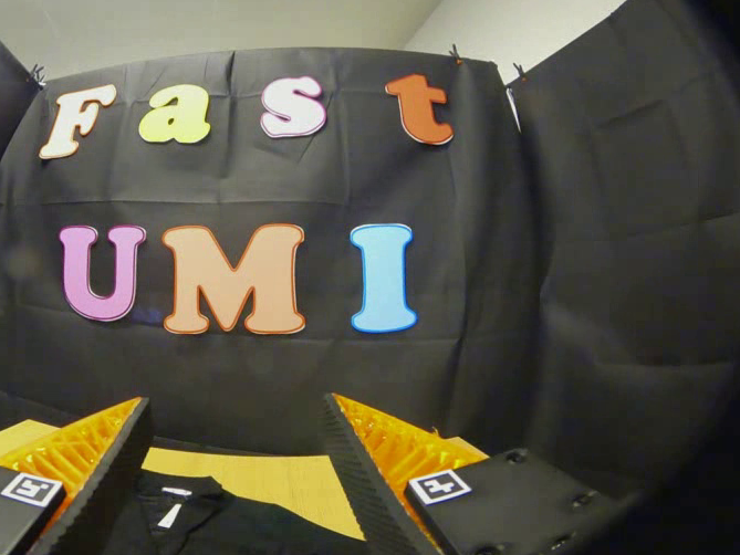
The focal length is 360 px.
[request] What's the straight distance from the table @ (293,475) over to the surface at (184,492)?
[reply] 24.6 cm.
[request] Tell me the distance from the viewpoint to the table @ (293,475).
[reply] 67.0 cm.
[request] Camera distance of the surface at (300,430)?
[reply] 83.4 cm.
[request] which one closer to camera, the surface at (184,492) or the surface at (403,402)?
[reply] The surface at (184,492).
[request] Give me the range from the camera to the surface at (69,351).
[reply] 71.3 cm.
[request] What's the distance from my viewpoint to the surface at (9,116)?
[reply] 65.5 cm.
